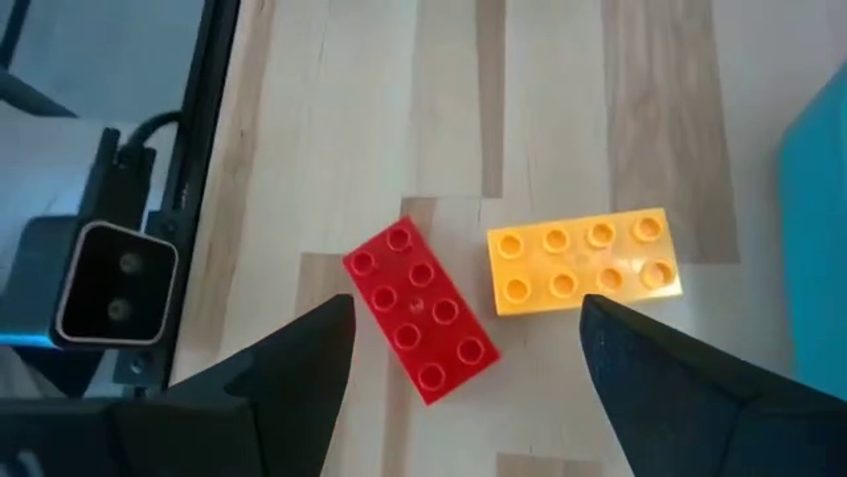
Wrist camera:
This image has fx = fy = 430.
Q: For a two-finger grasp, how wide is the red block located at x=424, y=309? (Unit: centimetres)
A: 2.9 cm.
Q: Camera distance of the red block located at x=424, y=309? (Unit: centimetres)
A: 14.8 cm.
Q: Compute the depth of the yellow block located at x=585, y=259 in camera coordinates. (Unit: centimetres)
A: 14.4 cm.
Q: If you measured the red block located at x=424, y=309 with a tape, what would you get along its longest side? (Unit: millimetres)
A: 59 mm.
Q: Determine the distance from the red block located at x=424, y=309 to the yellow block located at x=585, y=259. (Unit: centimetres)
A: 5.8 cm.
